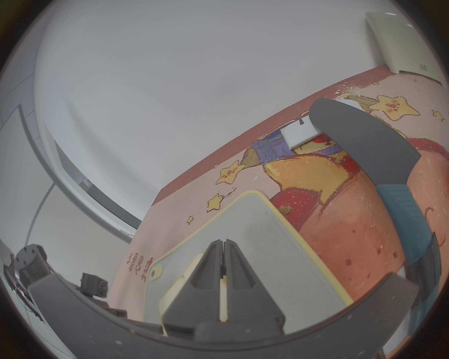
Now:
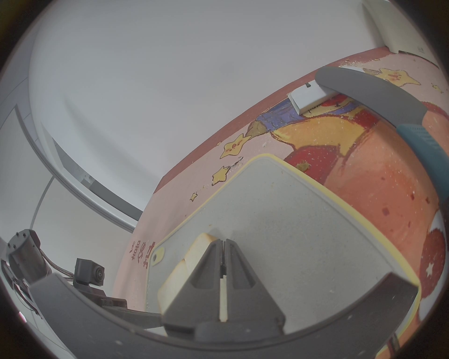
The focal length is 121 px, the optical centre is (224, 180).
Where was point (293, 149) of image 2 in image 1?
[280, 189]
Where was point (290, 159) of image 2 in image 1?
[275, 200]
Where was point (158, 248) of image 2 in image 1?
[156, 264]
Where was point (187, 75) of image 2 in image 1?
[187, 96]
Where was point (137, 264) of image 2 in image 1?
[134, 276]
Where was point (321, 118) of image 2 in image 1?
[310, 157]
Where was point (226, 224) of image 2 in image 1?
hidden
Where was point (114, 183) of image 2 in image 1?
[113, 190]
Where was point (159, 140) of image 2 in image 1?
[159, 155]
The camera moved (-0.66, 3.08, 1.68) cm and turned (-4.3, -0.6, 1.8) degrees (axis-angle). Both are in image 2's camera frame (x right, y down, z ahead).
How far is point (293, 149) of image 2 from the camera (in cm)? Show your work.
Same point in image 1: (280, 189)
Lens distortion: too large to triangulate
Estimated depth ≈ 11.5 cm
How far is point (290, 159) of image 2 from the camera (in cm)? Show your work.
Same point in image 1: (275, 200)
Lens distortion: too large to triangulate
Estimated depth ≈ 11.0 cm
